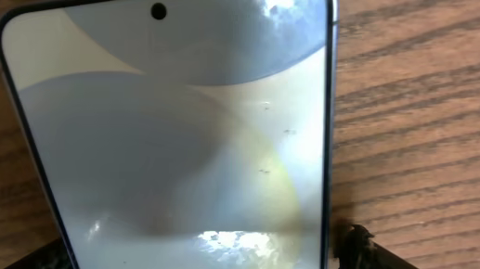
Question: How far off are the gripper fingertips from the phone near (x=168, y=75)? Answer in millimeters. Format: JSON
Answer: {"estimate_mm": 58}

